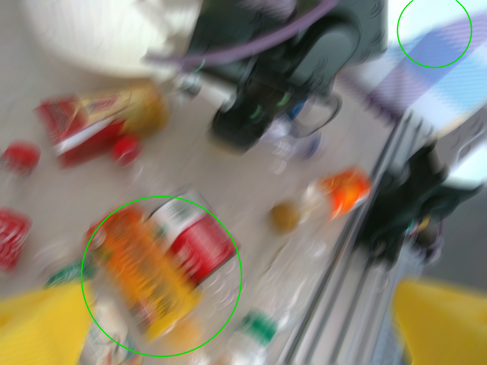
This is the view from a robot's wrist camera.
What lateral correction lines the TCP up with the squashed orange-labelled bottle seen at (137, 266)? left by 9.6 cm
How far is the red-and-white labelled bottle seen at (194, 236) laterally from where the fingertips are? left by 4.7 cm
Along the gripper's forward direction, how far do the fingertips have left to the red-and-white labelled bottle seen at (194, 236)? 18.8 cm
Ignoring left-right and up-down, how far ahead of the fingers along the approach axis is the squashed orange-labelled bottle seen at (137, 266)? 15.0 cm
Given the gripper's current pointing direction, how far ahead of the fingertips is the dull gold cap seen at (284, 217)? 26.6 cm
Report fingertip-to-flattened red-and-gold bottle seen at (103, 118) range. 31.1 cm
